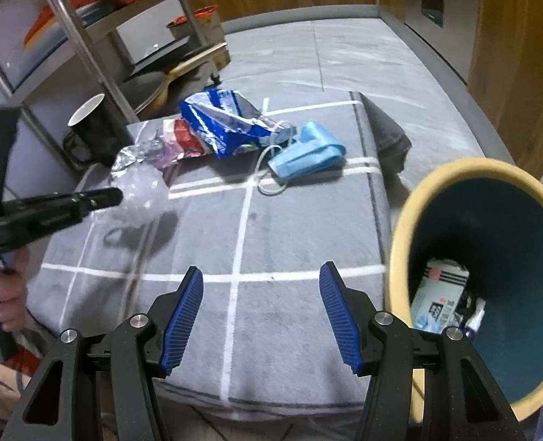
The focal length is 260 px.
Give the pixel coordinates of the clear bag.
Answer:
(137, 191)

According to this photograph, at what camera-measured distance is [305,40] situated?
1.029m

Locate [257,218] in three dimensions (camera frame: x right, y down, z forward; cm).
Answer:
(-1.4, -0.3, 26.4)

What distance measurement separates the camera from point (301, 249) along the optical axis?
0.234m

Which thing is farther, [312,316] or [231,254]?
[231,254]

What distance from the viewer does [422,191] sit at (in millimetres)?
197

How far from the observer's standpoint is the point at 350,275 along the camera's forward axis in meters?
0.209

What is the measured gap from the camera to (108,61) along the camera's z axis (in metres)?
0.710

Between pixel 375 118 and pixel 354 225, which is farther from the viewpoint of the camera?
pixel 375 118

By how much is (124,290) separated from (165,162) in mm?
171

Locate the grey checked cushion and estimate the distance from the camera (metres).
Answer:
(283, 232), 0.248 metres

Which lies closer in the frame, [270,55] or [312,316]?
[312,316]

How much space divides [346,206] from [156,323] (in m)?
0.210

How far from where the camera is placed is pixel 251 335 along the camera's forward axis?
7.88 inches

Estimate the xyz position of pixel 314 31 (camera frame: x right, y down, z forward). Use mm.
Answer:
(246, -1012, 1085)

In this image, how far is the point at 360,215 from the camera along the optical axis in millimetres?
236

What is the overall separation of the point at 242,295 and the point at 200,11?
1245mm

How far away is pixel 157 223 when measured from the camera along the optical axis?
0.959 ft

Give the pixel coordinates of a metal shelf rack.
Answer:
(68, 16)

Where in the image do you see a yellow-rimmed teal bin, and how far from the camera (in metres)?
(420, 198), 0.195 metres

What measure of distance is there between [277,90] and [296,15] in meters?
0.911
